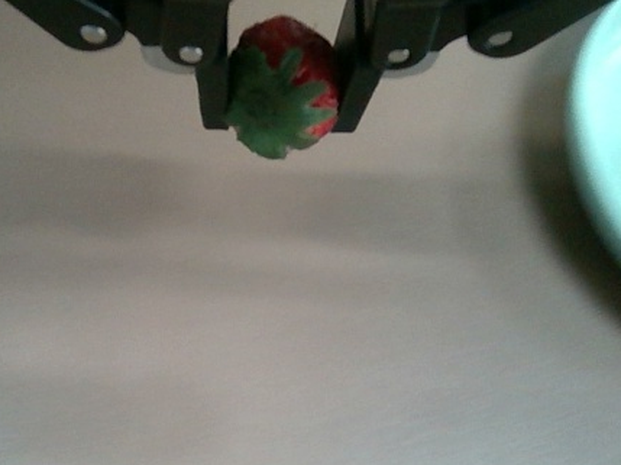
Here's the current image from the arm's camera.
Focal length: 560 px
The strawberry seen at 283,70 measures three centimetres across.
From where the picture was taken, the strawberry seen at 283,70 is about thirteen centimetres away.
